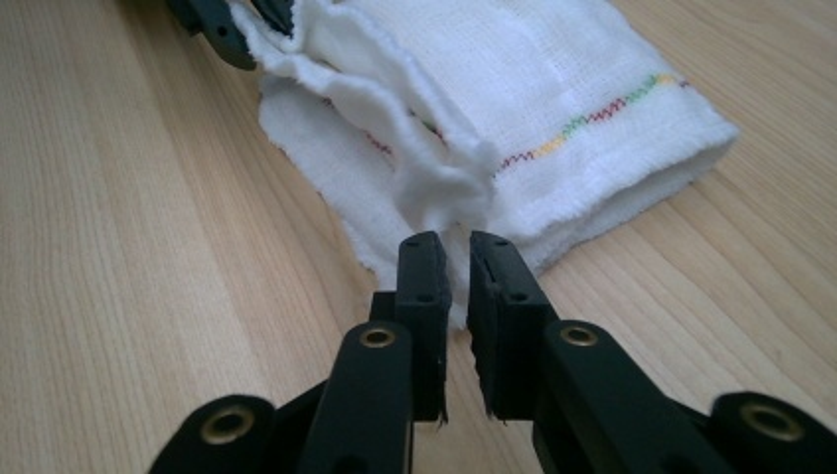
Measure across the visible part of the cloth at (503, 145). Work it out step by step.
Actual size ≈ 16.1 cm
Endpoints: (277, 145), (729, 145)
Size in the image = 729 − 277 = 452 px
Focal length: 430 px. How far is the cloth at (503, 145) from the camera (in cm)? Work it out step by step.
Depth = focal length × actual size ÷ size in the image = 430 × 16.1 ÷ 452 = 15.3 cm
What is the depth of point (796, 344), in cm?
13.4
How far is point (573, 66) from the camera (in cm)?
14.4
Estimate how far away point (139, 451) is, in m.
0.12
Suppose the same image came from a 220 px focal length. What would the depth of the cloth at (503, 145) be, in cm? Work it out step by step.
Depth = focal length × actual size ÷ size in the image = 220 × 16.1 ÷ 452 = 7.8 cm
